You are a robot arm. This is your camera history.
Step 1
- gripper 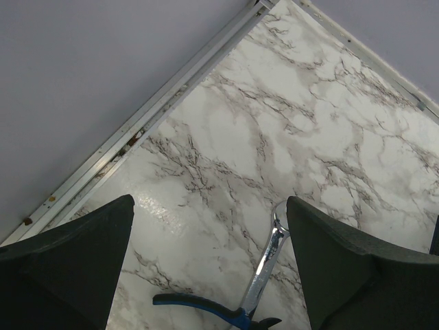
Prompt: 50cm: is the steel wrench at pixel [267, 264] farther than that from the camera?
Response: No.

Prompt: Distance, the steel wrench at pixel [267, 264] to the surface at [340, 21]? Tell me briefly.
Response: ~44.5cm

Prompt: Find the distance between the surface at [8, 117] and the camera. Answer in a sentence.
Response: Its depth is about 21.3cm.

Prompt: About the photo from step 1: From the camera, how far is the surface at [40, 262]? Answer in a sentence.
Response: It's about 7.3cm away.

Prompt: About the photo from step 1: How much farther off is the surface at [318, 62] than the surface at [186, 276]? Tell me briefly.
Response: Around 13.2cm, I think.

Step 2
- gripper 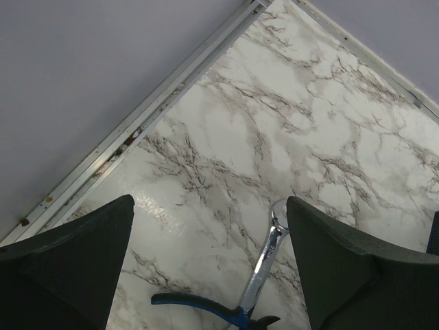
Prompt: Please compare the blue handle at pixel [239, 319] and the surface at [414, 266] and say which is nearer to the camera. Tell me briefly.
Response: Closer: the surface at [414, 266]

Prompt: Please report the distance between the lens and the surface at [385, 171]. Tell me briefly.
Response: Estimated at 42.7cm.

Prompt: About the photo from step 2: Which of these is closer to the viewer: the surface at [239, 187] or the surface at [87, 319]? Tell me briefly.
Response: Going with the surface at [87, 319].

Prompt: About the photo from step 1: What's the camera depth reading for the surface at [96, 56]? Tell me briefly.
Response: Somewhere near 25.3cm.

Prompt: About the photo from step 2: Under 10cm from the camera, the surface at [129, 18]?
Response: No.

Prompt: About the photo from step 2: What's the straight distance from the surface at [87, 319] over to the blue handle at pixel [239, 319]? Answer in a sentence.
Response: I get 25.1cm.

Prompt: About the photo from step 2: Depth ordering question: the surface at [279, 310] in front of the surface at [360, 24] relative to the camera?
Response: Yes.

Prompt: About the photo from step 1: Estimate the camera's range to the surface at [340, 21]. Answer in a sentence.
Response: That's 48.7cm.

